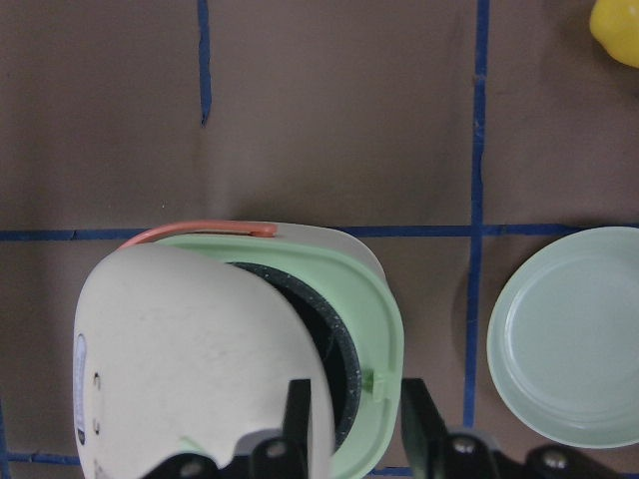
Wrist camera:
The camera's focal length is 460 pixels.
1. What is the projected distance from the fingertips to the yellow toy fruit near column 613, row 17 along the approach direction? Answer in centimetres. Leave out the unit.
22.0
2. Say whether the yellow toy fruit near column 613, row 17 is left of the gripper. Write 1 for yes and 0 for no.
0
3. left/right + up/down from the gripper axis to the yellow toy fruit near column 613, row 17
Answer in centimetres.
right 21.2, then up 20.6
